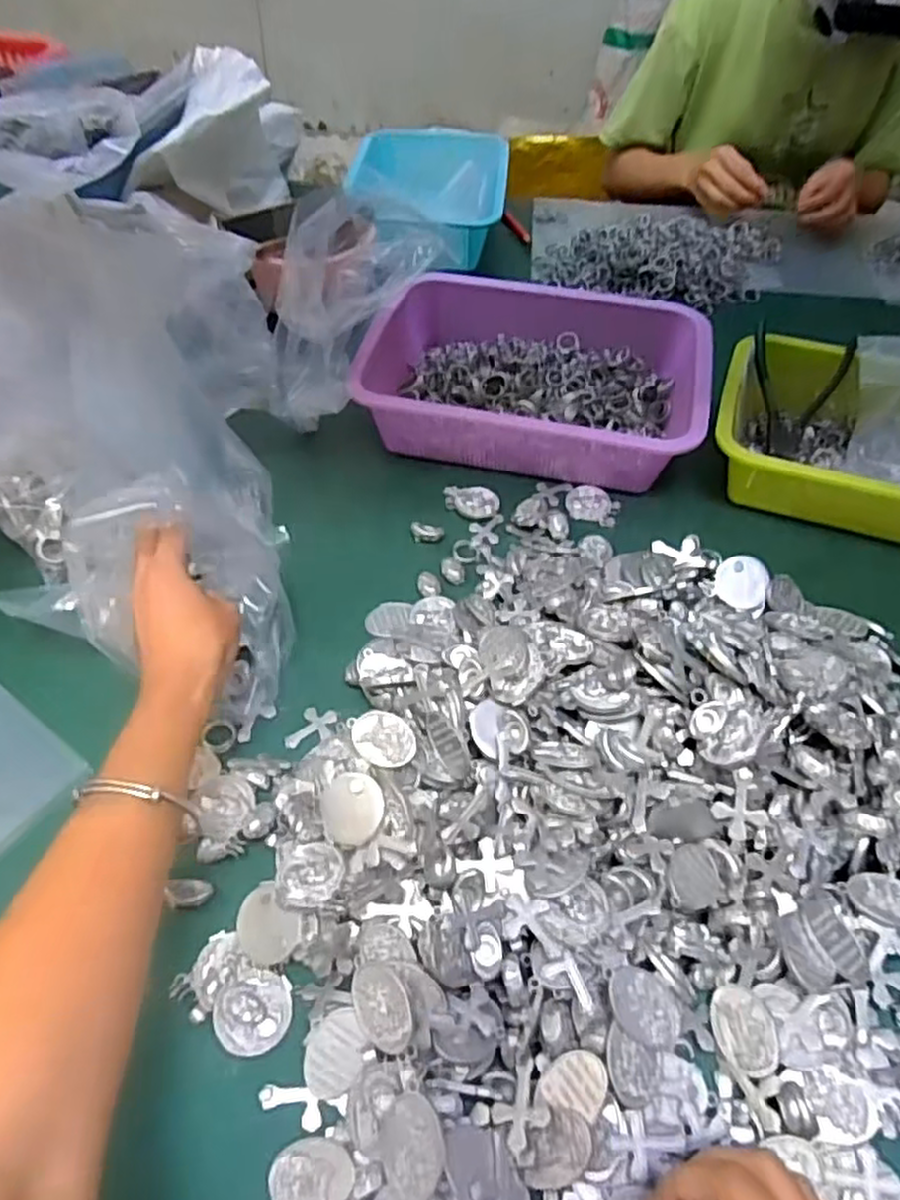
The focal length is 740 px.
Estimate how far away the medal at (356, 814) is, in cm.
41.5
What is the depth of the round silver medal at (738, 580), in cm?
53.8
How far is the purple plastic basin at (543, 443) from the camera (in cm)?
70.2
